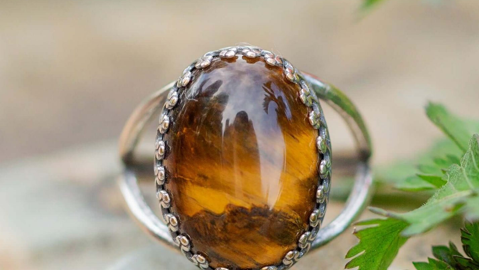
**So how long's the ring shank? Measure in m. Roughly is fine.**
0.02 m.

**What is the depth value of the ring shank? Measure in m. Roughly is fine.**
0.11 m.

